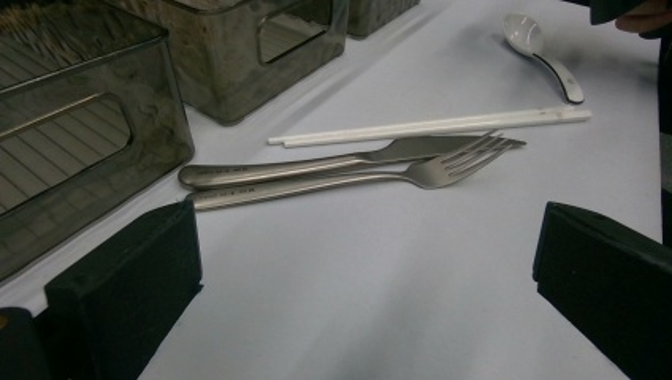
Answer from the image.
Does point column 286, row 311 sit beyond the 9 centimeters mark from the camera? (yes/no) yes
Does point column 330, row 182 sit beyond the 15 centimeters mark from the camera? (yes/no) yes
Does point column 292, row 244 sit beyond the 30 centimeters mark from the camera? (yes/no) no
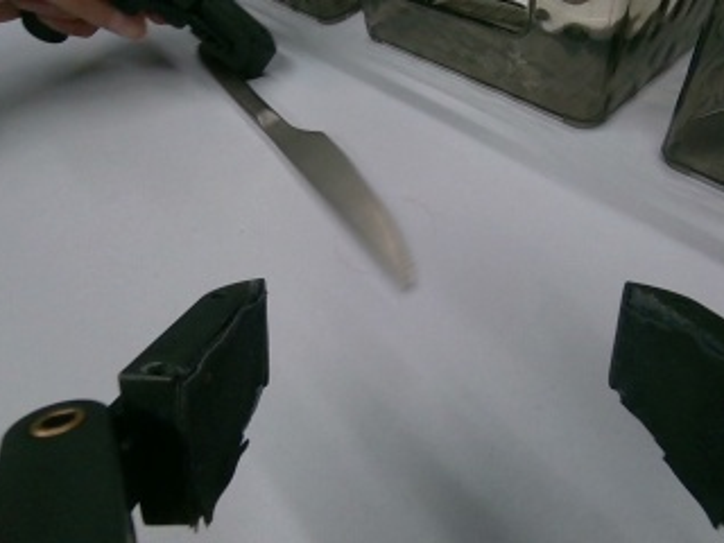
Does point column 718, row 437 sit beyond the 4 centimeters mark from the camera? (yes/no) yes
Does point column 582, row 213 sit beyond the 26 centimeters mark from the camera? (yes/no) no
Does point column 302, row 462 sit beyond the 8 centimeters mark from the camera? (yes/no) yes
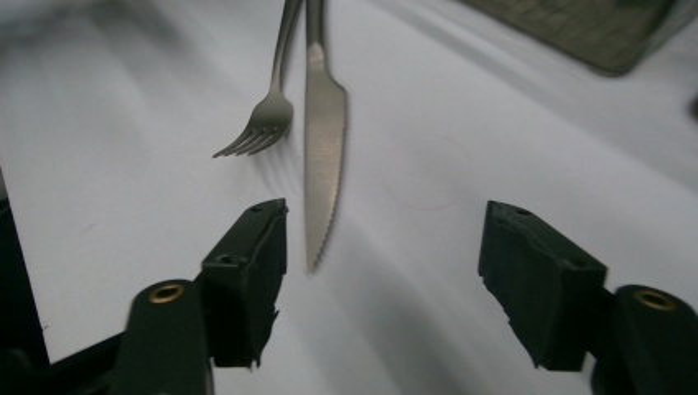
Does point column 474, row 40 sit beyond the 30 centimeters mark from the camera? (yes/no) no
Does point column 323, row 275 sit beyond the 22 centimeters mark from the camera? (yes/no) no
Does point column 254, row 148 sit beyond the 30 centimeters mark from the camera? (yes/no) no
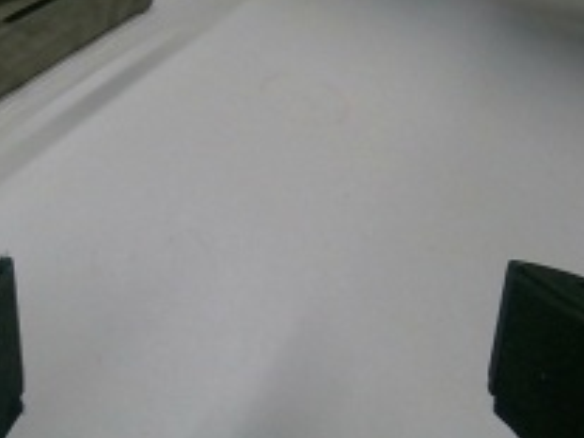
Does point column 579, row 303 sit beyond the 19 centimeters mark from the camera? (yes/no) no
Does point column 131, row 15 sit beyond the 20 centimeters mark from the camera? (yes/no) yes
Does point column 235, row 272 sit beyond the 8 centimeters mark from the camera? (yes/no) yes
